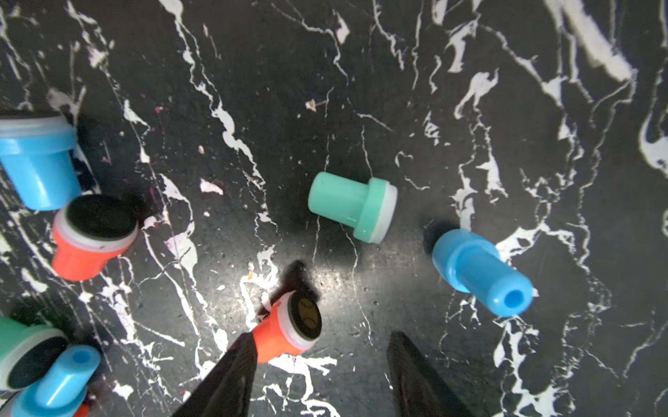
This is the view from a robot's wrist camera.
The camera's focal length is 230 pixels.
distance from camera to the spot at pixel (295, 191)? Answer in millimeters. 114
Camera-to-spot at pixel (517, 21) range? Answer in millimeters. 98
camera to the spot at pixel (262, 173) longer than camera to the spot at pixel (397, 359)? Yes.
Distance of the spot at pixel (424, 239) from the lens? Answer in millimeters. 122
